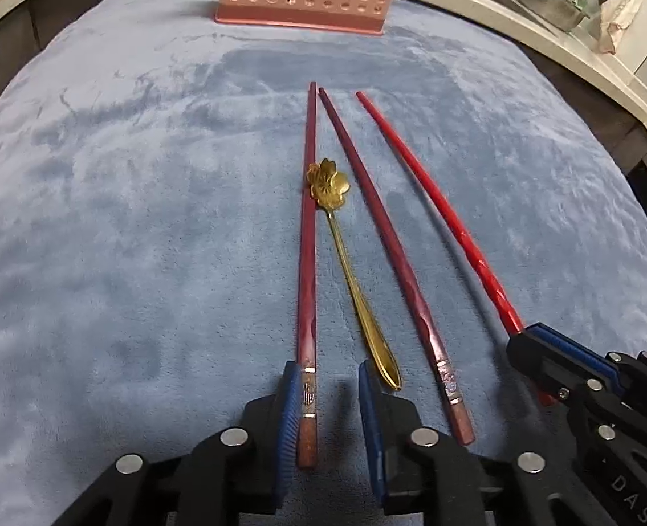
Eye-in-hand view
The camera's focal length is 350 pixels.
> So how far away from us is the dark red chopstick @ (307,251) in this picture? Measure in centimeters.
16.4 centimeters.
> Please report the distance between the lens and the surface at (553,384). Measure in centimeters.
11.4 centimeters.
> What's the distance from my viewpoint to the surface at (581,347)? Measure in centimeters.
12.3 centimeters.
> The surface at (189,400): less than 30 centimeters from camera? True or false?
True.
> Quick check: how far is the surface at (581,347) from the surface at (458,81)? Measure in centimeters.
27.8 centimeters.
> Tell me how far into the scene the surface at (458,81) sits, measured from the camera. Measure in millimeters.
296 millimeters.
